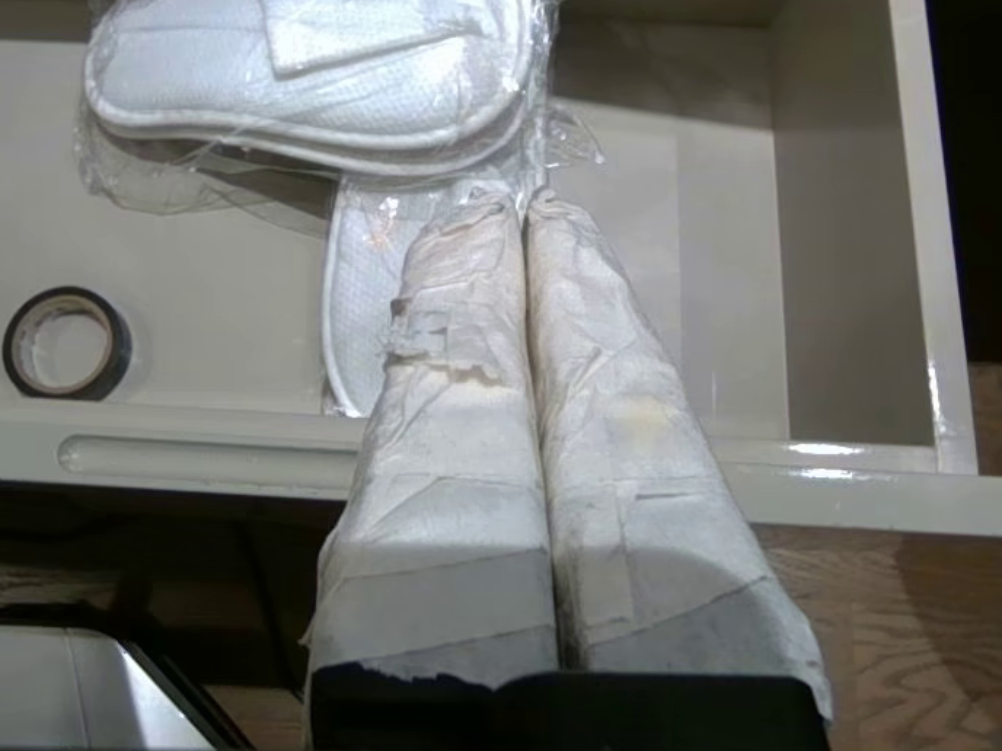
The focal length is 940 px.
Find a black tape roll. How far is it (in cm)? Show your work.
Position in the image: (60, 302)
Opposite edges: (3, 343), (131, 343)
Apparent span = 131 - 3 = 128 px
True span ≈ 6.4 cm
Distance = focal length · true span / apparent span = 940 · 6.4 / 128 = 47.0 cm
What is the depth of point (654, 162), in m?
0.489
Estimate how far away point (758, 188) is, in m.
0.484
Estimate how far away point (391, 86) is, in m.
0.441
